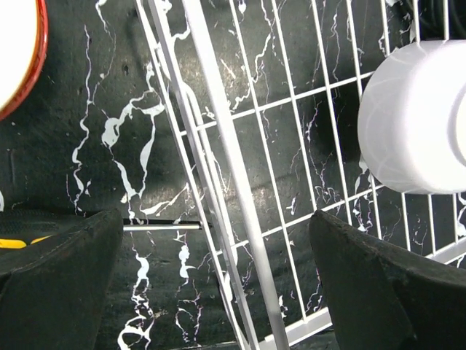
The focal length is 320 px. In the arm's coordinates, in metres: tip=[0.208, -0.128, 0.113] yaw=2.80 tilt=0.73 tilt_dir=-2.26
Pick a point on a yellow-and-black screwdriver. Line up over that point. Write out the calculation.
Yellow-and-black screwdriver: at (10, 229)
Where the gripper would land: (179, 177)
Error right in the image ≈ -0.111 m
Error up in the image ≈ -0.023 m
Image right, in the arm's axes = (cos(yaw), sin(yaw)) = (cos(2.80), sin(2.80)) = (-0.942, 0.335)
Image up, in the arm's axes = (-sin(yaw), cos(yaw)) = (-0.335, -0.942)
Move = error right × image right + error up × image up = -0.111 × (-0.942, 0.335) + (-0.023) × (-0.335, -0.942) = (0.112, -0.016) m
Target = tip + move = (0.208, -0.128) + (0.112, -0.016) = (0.320, -0.144) m
Length of the move = √(0.112² + (-0.016)²) = 0.113 m
Lined up before moving (within 0.02 m)? 0.113 ≥ 0.02, so no
